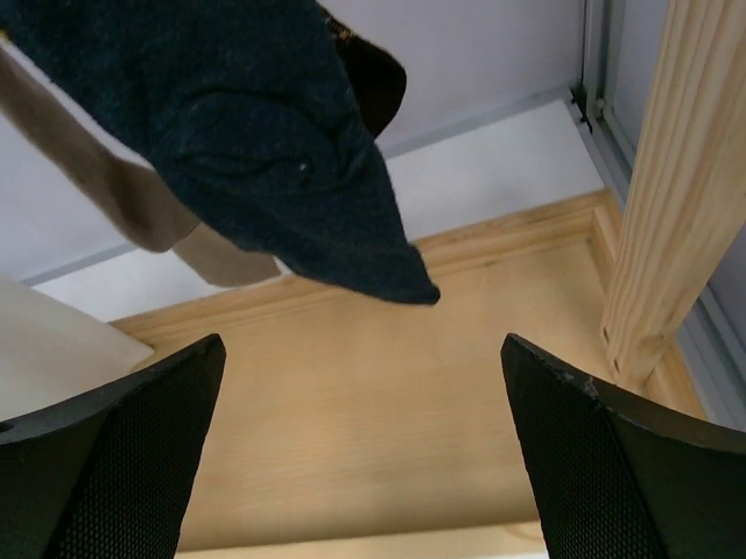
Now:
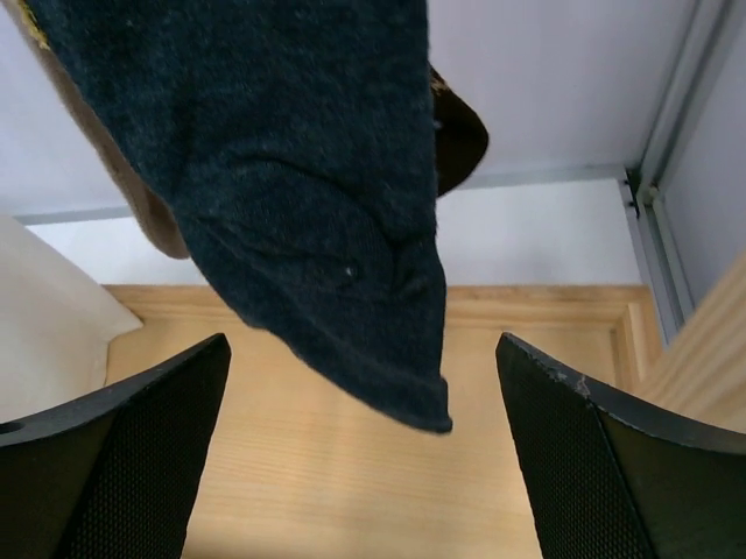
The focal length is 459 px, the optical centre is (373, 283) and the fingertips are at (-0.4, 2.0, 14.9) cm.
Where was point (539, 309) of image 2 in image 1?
[515, 236]
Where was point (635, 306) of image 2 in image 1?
[601, 209]
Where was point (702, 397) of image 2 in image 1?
[652, 261]
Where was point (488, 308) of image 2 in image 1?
[467, 248]
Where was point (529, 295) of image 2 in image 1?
[502, 225]
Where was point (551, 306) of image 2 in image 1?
[526, 230]
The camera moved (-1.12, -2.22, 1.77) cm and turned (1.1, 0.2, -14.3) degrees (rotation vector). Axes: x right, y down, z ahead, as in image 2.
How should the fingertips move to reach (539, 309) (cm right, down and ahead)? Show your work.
Match in image 1: (515, 236)
Lens distortion: small
Corrected for the turn = (515, 236) rotated by (-1.1, -0.2, 14.3) degrees = (519, 281)
Parallax in y = 281 − 309 = -28 px
Pixels from centre = 281 − 283 = -2 px
Depth = (focal length × move down − pixels from centre × move ahead) / parallax = (459 × (-2.22) − (-2) × 1.77) / (-28) = (-1018.98 − (-3.54)) / (-28) = -1015.44 / (-28) = 36.3 cm
Right of the camera = (x − centre x) × depth / focal length = (539 − 373) × 36.3 / 459 = 13.1 cm
Down from the camera = (y − centre y) × depth / focal length = (309 − 283) × 36.3 / 459 = 2.1 cm
Offset = (right, down, depth) − fingertips = (13.1, 2.1, 36.3) − (-0.4, 2.0, 14.9) = (13.5, 0.1, 21.4) cm
Between the fingers? no
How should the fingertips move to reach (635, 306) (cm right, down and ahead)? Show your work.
Match in image 1: (601, 209)
Lens distortion: small
Corrected for the turn = (601, 209) rotated by (-1.1, -0.2, 14.3) degrees = (609, 276)
Parallax in y = 276 − 306 = -30 px
Pixels from centre = 276 − 283 = -7 px
Depth = (focal length × move down − pixels from centre × move ahead) / parallax = (459 × (-2.22) − (-7) × 1.77) / (-30) = (-1018.98 − (-12.39)) / (-30) = -1006.59 / (-30) = 33.6 cm
Right of the camera ≈ 19.4 cm
Down from the camera ≈ 1.7 cm
Offset = (right, down, depth) − fingertips = (19.4, 1.7, 33.6) − (-0.4, 2.0, 14.9) = (19.8, -0.3, 18.7) cm
Between the fingers? no
